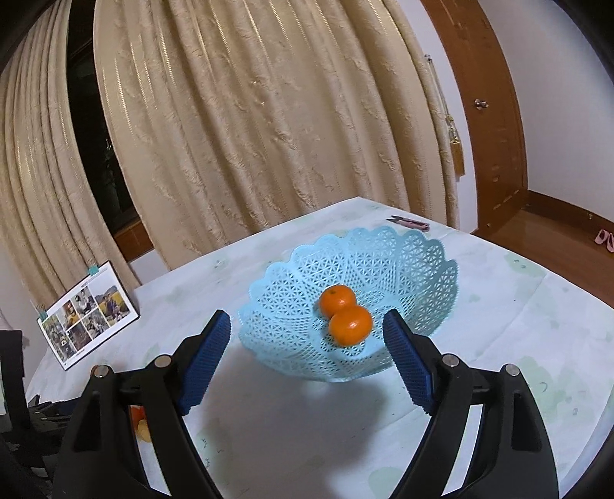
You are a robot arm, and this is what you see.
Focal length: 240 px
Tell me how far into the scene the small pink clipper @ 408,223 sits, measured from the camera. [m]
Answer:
~0.386 m
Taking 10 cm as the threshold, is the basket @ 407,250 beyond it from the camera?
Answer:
Yes
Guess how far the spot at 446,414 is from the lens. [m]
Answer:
~0.045 m
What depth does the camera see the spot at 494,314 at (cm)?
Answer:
~16.8 cm
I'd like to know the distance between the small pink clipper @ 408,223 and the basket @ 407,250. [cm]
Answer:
~15.2 cm
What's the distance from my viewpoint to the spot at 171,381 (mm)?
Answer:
~63 mm
